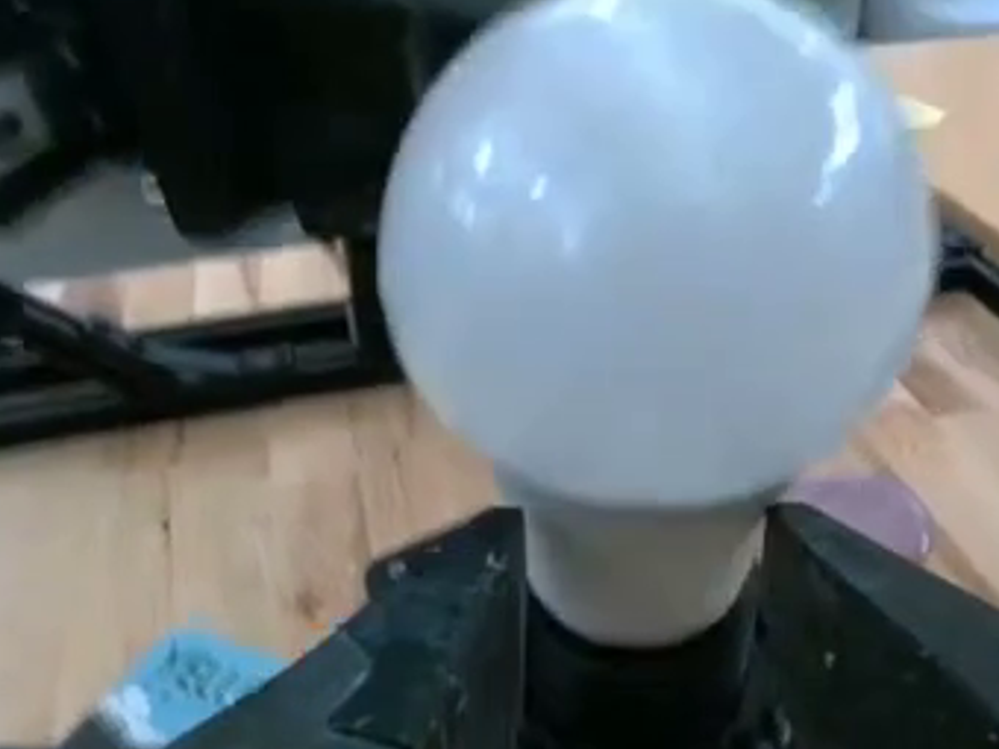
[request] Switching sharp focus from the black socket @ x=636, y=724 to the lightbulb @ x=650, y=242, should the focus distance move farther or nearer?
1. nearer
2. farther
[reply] 1.
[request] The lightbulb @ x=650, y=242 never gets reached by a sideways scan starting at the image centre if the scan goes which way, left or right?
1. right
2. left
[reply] 2.
